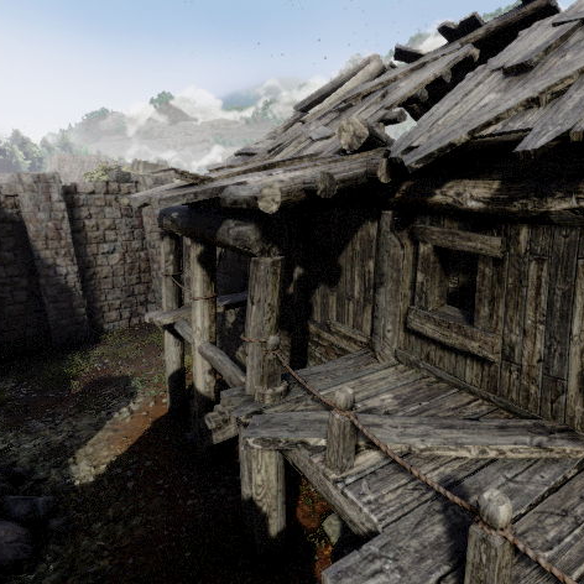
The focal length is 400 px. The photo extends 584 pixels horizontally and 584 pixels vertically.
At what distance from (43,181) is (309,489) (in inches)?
534

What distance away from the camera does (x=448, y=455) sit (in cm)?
388

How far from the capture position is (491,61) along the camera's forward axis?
6024 mm

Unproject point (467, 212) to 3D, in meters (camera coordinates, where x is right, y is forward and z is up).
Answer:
(2.13, 4.73, 0.97)

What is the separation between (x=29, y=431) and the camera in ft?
31.2

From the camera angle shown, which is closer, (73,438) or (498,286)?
(498,286)

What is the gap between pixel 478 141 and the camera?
422cm

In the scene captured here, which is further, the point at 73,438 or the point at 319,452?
the point at 73,438

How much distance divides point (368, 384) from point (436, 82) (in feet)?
19.3

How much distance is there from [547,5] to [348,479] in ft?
31.8

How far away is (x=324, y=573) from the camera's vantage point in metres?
2.83

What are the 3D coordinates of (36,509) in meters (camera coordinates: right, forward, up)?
(-4.21, 6.69, -3.59)

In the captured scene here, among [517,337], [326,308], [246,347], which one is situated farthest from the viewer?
[326,308]

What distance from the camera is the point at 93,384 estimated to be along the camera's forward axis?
11.9 m

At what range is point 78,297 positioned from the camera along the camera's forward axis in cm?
1540

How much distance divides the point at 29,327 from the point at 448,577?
16164 millimetres

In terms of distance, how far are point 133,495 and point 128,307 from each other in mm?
11269

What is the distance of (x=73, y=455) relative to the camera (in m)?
8.46

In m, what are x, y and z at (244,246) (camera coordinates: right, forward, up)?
(-0.60, 5.04, 0.58)

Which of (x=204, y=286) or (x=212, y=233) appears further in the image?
(x=204, y=286)

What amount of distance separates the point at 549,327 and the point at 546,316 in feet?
0.39

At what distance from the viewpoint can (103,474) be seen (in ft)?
25.6

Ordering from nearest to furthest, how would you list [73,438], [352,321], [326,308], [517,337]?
[517,337], [352,321], [326,308], [73,438]
